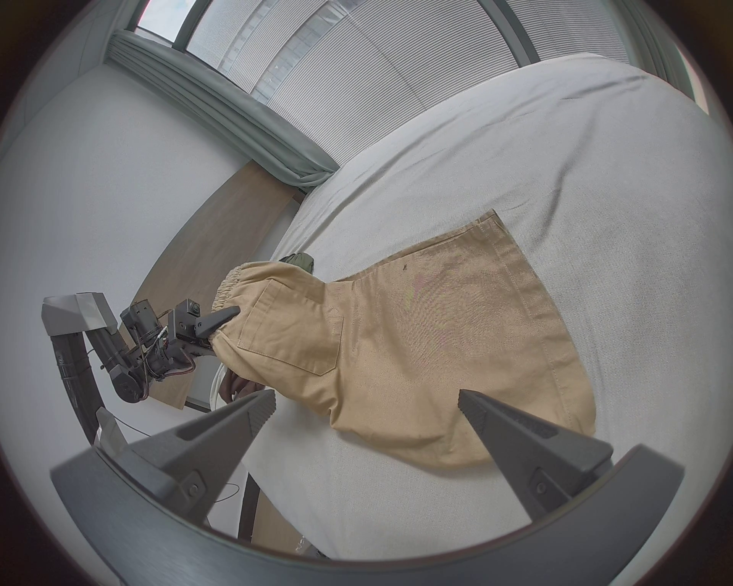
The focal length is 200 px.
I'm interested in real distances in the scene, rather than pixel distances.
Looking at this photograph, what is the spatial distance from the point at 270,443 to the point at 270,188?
1.363m

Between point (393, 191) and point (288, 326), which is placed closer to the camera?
point (288, 326)

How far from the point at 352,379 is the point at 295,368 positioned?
0.075 m

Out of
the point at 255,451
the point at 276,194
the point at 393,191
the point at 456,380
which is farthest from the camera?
the point at 276,194

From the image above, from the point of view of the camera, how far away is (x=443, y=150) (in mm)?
391

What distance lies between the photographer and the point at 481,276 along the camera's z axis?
20.1cm

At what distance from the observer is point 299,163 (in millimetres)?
1106

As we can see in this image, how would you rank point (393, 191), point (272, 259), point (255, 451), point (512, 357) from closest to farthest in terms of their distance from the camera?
point (512, 357)
point (255, 451)
point (393, 191)
point (272, 259)

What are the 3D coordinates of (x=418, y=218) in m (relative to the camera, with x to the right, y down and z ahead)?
(0.091, -0.129, 0.323)

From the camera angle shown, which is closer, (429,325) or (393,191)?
(429,325)

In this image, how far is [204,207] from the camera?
2.694ft

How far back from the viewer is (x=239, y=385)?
0.438 meters

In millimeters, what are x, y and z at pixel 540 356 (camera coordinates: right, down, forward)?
(144, 52, 127)

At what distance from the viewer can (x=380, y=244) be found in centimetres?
36.4

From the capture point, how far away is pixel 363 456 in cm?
18.1

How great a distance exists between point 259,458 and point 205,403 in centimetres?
65.4

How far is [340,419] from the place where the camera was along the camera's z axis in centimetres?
21.7

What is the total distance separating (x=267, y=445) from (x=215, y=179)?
4.480ft

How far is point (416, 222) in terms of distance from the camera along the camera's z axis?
0.321 m

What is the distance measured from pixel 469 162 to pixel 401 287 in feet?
0.923

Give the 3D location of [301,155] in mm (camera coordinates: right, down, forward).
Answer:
(-410, -877, 1069)

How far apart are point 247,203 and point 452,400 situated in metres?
1.318

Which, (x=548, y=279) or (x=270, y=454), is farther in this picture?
(x=270, y=454)
